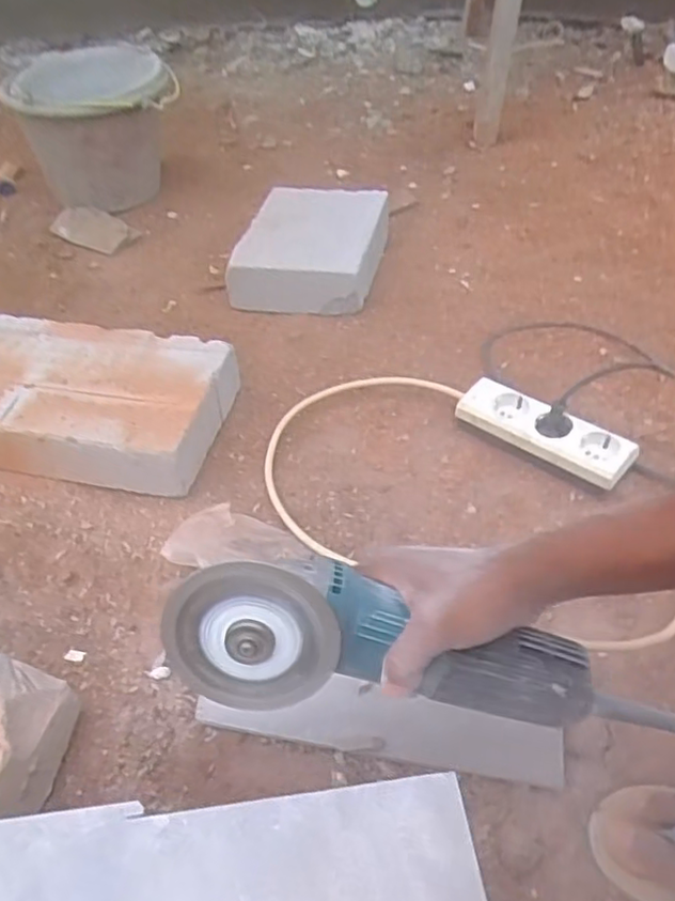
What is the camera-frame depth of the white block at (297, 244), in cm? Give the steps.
Edge pixels: (232, 251), (384, 251)
True size parallel to the image plane ≈ 23.3 cm
Apparent size = 384 − 232 = 152 px
Focal length ≈ 700 px
Depth = focal length × true size ÷ apparent size = 700 × 23.3 ÷ 152 = 107.3 cm
